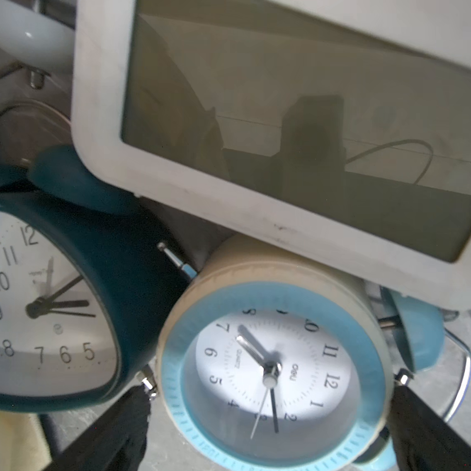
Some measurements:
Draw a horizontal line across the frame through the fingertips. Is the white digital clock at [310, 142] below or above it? Above.
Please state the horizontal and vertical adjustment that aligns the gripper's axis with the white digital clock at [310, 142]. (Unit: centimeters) 1.1 cm to the right, 7.6 cm up.
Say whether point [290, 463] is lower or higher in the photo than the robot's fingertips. Lower.
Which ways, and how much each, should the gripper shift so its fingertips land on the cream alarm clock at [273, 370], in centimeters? 0.1 cm to the right, 0.3 cm up, 1.0 cm forward.
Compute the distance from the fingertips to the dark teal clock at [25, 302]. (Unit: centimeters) 10.3 cm.
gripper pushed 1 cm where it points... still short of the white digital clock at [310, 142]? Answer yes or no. Yes.
